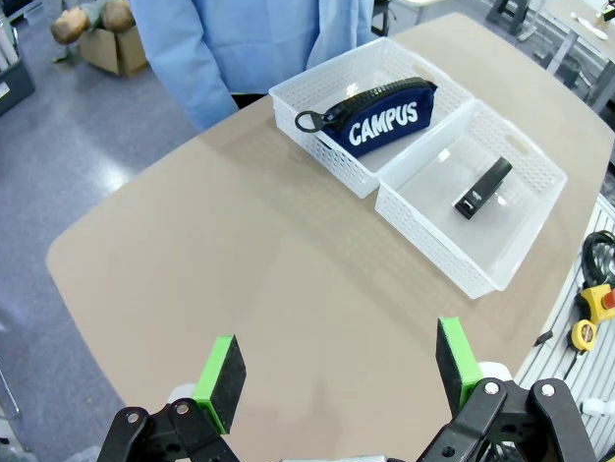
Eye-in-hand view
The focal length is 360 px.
1. Is the surface at x=69, y=324 less than 100 inches out from the lens? (yes/no)
yes
2. Depth estimate for the surface at x=182, y=325, please. I need it in inches. Reply in plain English.
Roughly 16.1 inches.
3. How far off is the surface at x=397, y=10 from whoever took this picture (inches)? Reply in plain English.
Roughly 80.0 inches.
4. At what distance from the camera does the surface at x=77, y=398 appear (inches)? Reply in plain English.
Around 42.5 inches.
5. How far back from the lens is the surface at x=17, y=356 (inches)? Reply in plain English.
The surface at x=17, y=356 sits about 43.8 inches away.
